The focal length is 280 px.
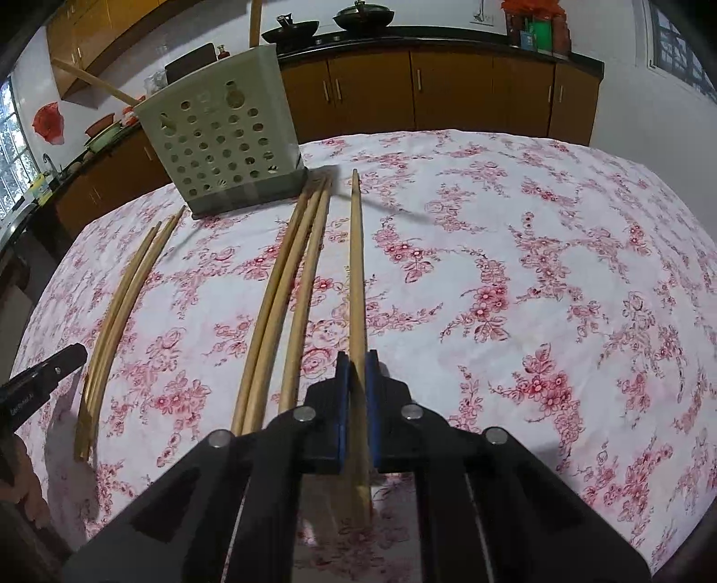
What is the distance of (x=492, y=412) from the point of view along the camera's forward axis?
10.7cm

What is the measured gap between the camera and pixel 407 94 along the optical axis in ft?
3.434

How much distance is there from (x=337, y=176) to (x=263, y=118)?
0.096 meters

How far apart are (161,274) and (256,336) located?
0.456ft

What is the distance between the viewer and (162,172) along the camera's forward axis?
50.46 inches

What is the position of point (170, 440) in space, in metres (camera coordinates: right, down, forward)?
(-0.106, 0.084, 0.114)

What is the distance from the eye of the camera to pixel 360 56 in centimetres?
89.9

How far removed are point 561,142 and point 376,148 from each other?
0.300 m

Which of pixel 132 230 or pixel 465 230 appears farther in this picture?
pixel 132 230

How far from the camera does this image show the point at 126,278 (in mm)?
210

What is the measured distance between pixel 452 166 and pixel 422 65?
1155 millimetres

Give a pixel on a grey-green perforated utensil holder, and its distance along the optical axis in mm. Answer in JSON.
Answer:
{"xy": [223, 143], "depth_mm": 192}

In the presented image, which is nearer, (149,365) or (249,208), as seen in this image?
(149,365)

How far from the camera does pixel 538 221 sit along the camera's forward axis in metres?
0.182

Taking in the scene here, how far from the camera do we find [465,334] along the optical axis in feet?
0.439

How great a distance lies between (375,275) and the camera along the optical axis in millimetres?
168

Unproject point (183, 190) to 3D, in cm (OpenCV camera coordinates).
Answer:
(-17.5, -10.3, 22.5)

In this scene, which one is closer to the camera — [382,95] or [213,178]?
[213,178]
